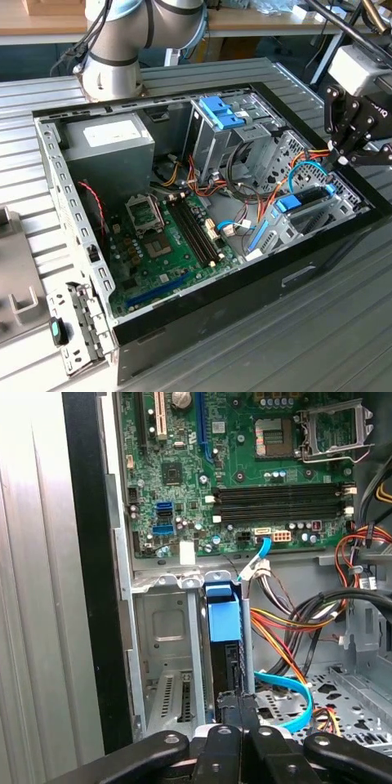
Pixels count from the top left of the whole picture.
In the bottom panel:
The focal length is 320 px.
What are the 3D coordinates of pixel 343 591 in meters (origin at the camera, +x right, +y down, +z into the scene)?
(0.142, 0.004, 0.303)

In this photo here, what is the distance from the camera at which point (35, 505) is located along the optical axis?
1.184 feet

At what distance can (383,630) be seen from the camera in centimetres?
36.7

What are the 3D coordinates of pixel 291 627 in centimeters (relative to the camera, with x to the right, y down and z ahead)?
(9.0, 3.7, 30.0)

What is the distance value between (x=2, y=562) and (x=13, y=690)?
147 mm

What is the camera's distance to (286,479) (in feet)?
1.131

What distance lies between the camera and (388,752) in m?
0.217

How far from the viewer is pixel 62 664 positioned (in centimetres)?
37.7

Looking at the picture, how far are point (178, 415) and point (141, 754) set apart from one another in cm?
33.1

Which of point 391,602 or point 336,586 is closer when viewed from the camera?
point 391,602

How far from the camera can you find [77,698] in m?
0.381

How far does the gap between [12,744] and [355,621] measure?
0.410 meters

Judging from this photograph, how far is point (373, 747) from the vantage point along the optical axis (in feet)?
0.710

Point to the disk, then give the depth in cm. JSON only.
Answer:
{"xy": [224, 624], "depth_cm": 21.7}

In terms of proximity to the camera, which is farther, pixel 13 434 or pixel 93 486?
pixel 13 434

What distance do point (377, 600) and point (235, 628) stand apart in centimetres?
14.7

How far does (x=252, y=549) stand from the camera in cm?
35.3

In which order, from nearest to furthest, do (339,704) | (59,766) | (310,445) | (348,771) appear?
(348,771) → (339,704) → (310,445) → (59,766)
